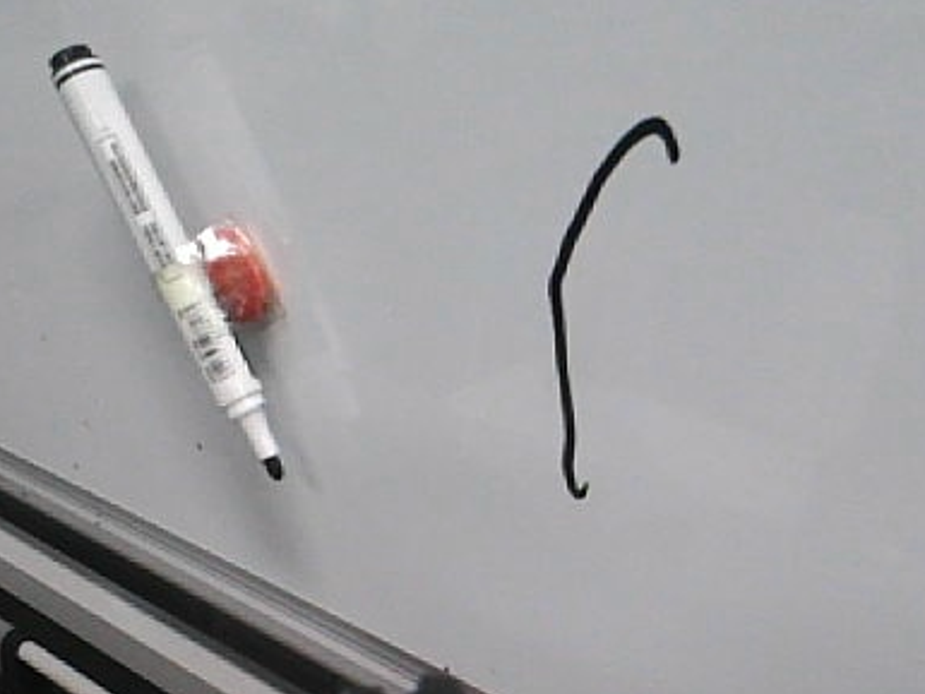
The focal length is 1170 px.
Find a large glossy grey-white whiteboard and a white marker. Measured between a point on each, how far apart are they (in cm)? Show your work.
Large glossy grey-white whiteboard: at (849, 596), depth ~ 25.9 cm
White marker: at (87, 90), depth ~ 34.0 cm
Difference in the image plane ~ 23.2 cm
Depth difference = 34.0 - 25.9 = 8.1 cm
Straight-line distance = sqrt(difference in the image plane**2 + depth difference**2) = sqrt(23.2**2 + 8.1**2) = 24.6 cm
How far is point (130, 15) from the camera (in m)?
0.357
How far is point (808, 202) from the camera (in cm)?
23.7
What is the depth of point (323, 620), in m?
0.387
